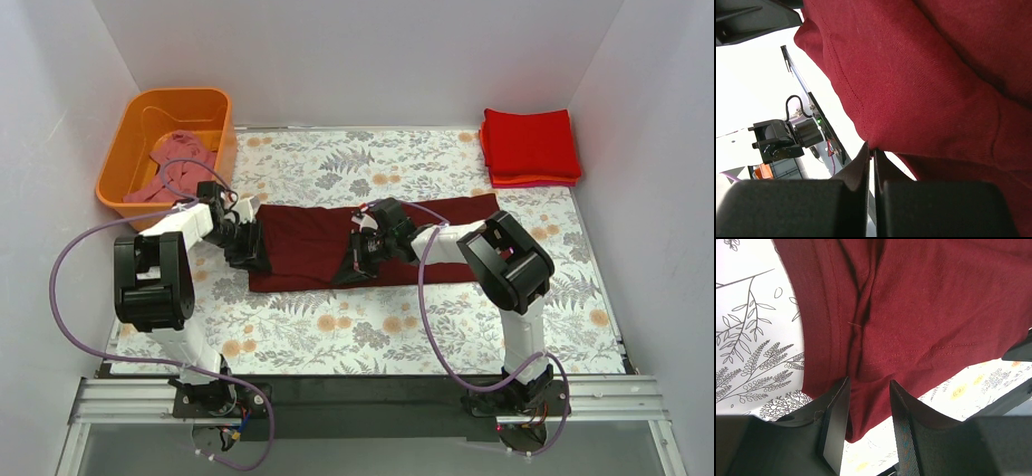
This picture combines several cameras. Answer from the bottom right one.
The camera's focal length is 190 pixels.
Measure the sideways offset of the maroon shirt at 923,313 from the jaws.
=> Looks like 1.6in to the right.
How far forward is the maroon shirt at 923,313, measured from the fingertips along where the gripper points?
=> About 1.5in.
